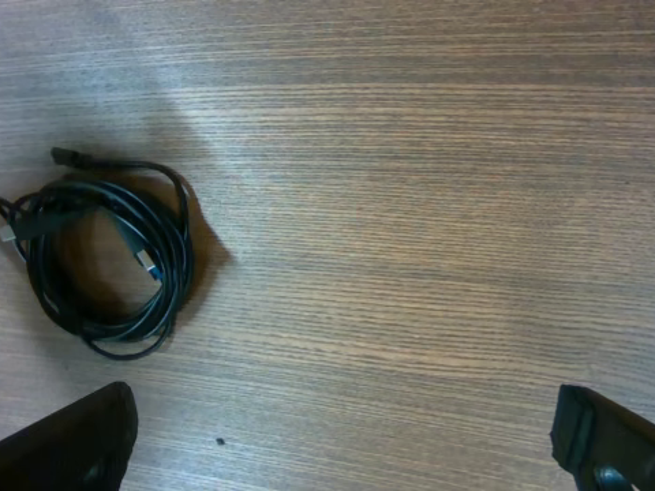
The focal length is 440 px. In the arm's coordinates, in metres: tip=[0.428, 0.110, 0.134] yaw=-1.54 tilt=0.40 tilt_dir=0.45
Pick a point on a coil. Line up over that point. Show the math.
Coil: pixel (182, 266)
Spot straight below the gripper: (398, 293)
Error right in the image ≈ -0.120 m
Error up in the image ≈ 0.012 m
Image right, in the arm's axes = (cos(yaw), sin(yaw)) = (cos(-1.54), sin(-1.54)) = (0.031, -1.000)
Image up, in the arm's axes = (-sin(yaw), cos(yaw)) = (1.000, 0.031)
Move = error right × image right + error up × image up = -0.120 × (0.031, -1.000) + 0.012 × (1.000, 0.031) = (0.008, 0.120) m
Goal = tip + move = (0.428, 0.110) + (0.008, 0.120) = (0.436, 0.230) m
Distance to move = √(0.008² + 0.120²) = 0.120 m
Already lined up (within 0.02 m)? 0.120 ≥ 0.02, so no
